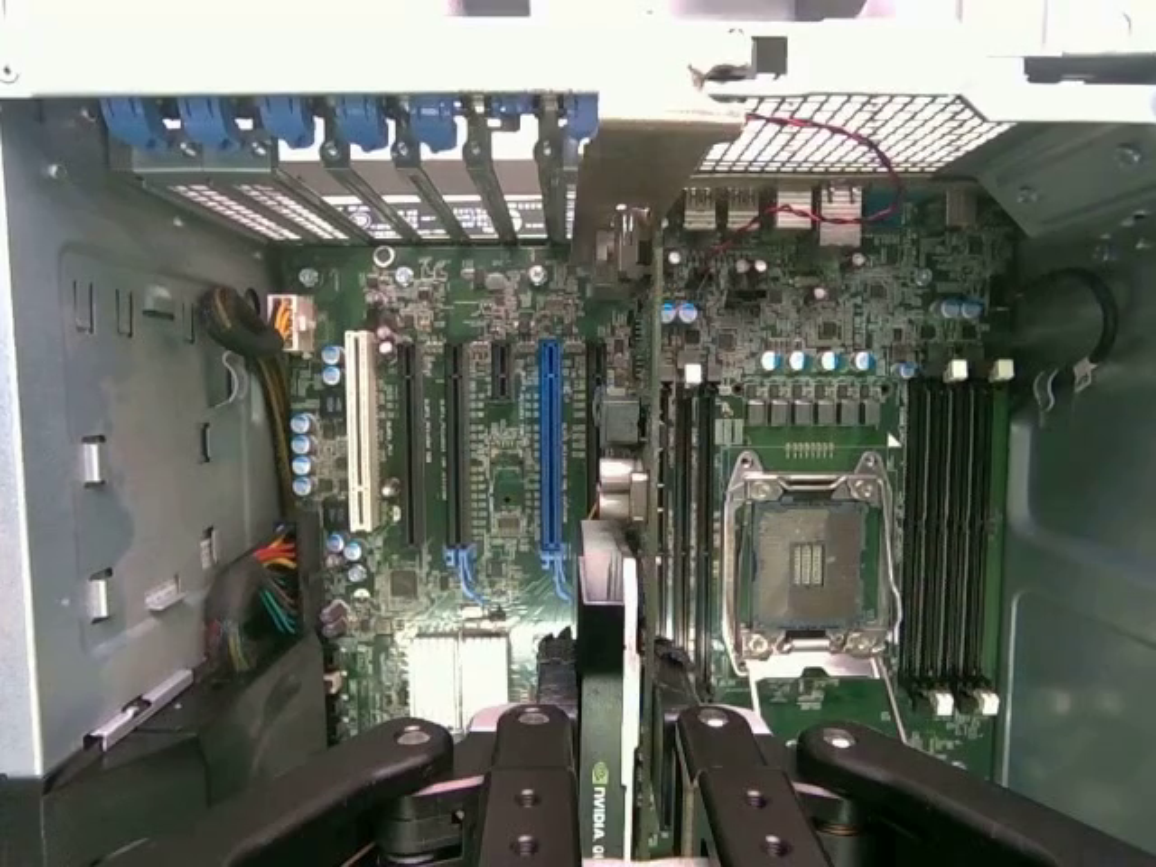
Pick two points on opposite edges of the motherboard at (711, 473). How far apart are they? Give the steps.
Physical size ≈ 31.7 cm
Edges: (294, 458), (1002, 485)
Size in pixels = √((1002 − 294)² + (485 − 458)²) = 709 px
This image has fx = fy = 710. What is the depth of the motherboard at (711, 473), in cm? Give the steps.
Depth = focal length × physical size / size in pixels = 710 × 31.7 / 709 = 31.7 cm
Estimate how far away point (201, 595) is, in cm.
25.3
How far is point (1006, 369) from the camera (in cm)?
29.9
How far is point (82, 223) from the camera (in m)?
0.192
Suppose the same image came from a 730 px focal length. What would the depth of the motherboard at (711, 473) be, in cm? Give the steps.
Depth = focal length × physical size / size in pixels = 730 × 31.7 / 709 = 32.6 cm
